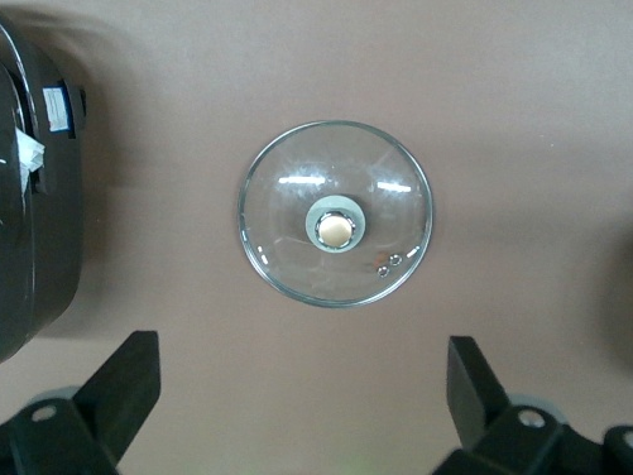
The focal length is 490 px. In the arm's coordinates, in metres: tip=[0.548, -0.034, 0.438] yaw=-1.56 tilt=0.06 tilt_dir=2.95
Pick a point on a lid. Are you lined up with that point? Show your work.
Lid: pixel (335, 202)
Where the gripper would land: (331, 174)
Error right in the picture ~ 0.005 m
Error up in the picture ~ -0.029 m
Picture right, in the arm's axes = (cos(yaw), sin(yaw)) = (cos(-1.56), sin(-1.56)) = (0.011, -1.000)
Picture up, in the arm's axes = (-sin(yaw), cos(yaw)) = (1.000, 0.011)
Move = error right * picture right + error up * picture up = 0.005 * (0.011, -1.000) + (-0.029) * (1.000, 0.011) = (-0.029, -0.005) m
New position = tip + move = (0.548, -0.034) + (-0.029, -0.005) = (0.519, -0.039) m
Length of the move = sqrt((-0.029)**2 + (-0.005)**2) = 0.029 m
Lined up (within 0.02 m)? 0.029 >= 0.02, so no
